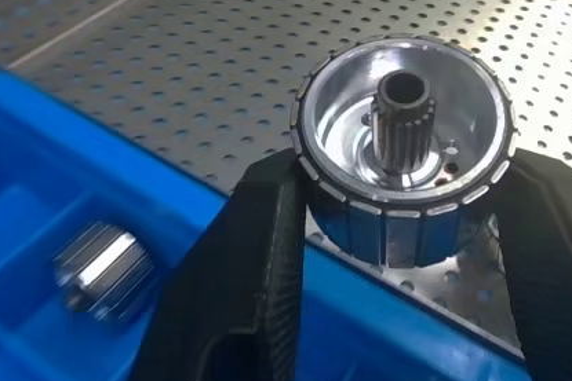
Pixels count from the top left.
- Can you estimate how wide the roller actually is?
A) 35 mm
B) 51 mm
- A) 35 mm
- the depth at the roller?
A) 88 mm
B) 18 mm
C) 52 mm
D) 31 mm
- A) 88 mm
